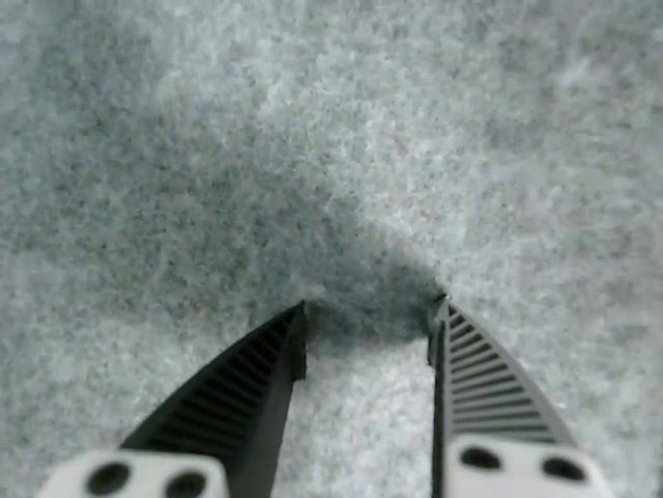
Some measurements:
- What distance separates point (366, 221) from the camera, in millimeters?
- approx. 114 millimeters
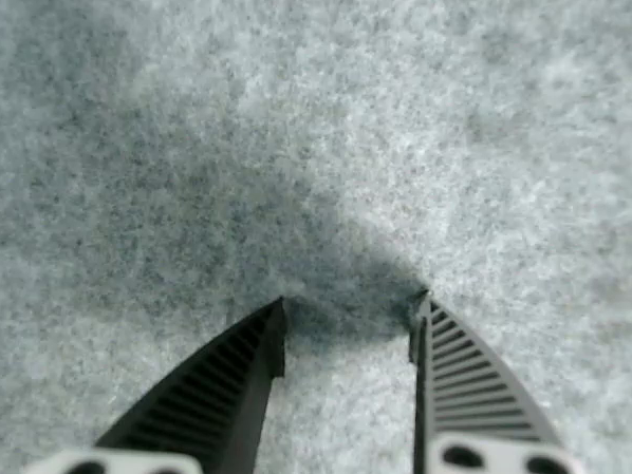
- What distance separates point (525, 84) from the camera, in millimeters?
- approx. 108 millimeters
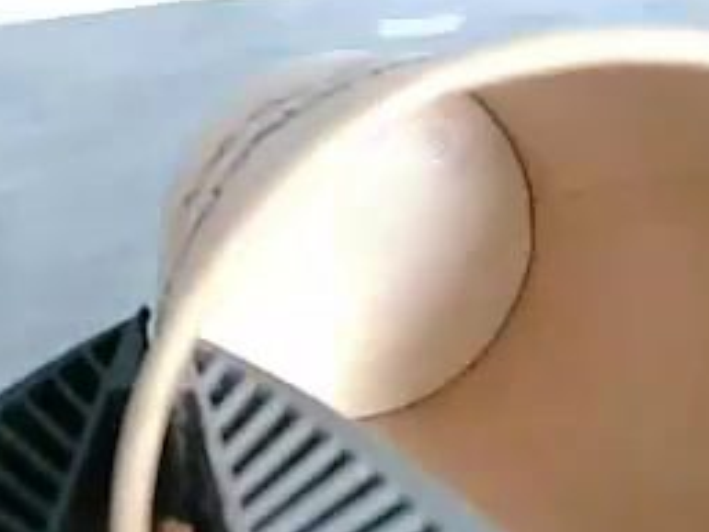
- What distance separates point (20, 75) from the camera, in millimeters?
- approx. 459 millimeters
